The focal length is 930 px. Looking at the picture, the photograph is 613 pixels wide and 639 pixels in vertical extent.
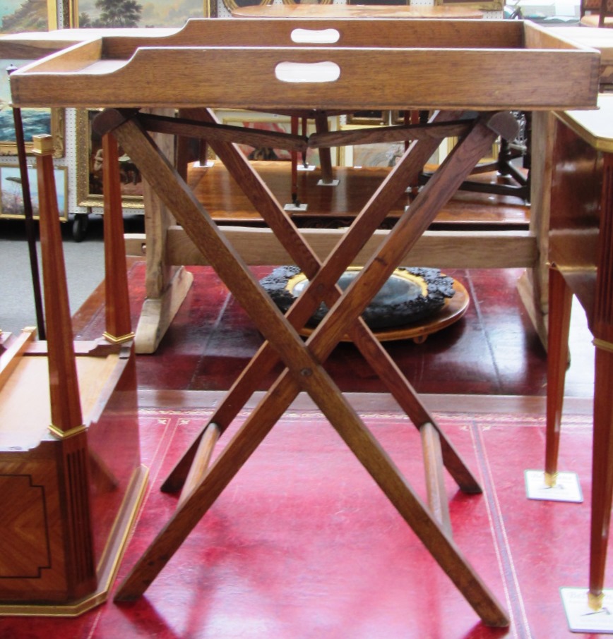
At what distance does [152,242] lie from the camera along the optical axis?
329 centimetres

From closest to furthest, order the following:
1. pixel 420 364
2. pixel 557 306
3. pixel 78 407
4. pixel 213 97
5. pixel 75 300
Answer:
pixel 213 97
pixel 78 407
pixel 557 306
pixel 420 364
pixel 75 300

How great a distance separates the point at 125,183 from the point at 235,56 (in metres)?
3.88

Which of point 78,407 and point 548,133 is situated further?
point 548,133

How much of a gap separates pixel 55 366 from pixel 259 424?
39cm

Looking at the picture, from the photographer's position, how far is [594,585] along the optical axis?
1.81 metres

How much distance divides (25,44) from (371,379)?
4.82 ft

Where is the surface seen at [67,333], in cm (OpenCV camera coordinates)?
(-44, 3, 169)

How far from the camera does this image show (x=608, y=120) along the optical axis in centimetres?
171

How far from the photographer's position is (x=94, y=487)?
6.13 ft

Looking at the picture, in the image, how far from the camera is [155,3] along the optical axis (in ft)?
17.0

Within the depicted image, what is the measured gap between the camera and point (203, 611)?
6.03ft

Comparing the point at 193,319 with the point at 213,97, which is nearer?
the point at 213,97

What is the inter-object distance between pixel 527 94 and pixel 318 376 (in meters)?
0.62

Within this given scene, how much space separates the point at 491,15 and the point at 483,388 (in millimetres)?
3183

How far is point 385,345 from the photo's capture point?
10.6 feet

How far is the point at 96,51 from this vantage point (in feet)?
6.63

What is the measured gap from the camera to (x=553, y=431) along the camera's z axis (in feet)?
7.13

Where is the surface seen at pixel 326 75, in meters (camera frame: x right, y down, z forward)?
(0.03, -0.41, 1.55)

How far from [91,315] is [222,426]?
1.45 meters

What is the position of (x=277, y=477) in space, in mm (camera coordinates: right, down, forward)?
(-71, 396, 2316)

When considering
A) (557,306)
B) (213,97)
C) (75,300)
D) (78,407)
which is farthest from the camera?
(75,300)

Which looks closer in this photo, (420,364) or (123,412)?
(123,412)
